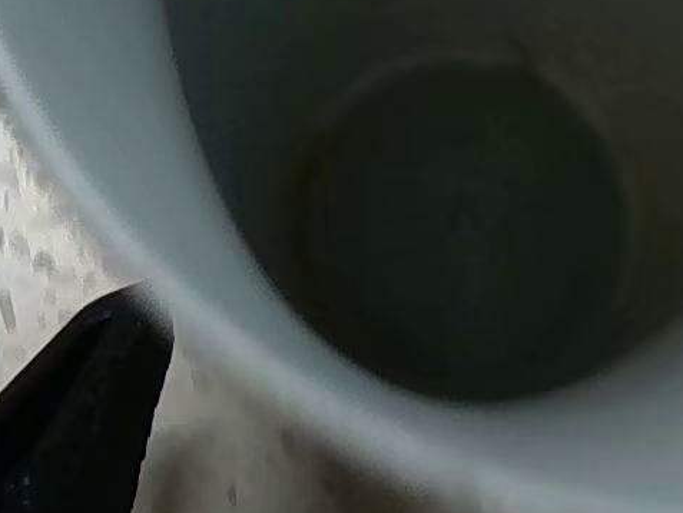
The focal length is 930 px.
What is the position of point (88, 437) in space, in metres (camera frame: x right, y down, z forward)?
(-0.022, 0.016, 0.080)

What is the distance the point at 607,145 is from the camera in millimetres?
157

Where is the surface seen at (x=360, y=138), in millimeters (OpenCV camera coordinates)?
(3, -19, 159)

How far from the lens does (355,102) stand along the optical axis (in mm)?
159

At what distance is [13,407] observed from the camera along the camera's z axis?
8.2cm

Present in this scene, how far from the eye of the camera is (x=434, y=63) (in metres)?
0.161

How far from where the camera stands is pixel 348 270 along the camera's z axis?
15.4 centimetres

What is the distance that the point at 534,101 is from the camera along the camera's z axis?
0.523 ft

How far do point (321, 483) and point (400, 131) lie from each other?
0.060 metres

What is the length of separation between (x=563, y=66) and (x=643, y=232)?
0.099 feet

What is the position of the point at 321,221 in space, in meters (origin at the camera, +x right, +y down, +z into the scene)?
(-0.003, -0.006, 0.156)

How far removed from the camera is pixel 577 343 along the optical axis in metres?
0.149

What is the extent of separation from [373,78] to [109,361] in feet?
0.280

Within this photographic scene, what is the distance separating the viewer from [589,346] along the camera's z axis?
14.8 centimetres

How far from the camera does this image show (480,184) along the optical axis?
157 millimetres
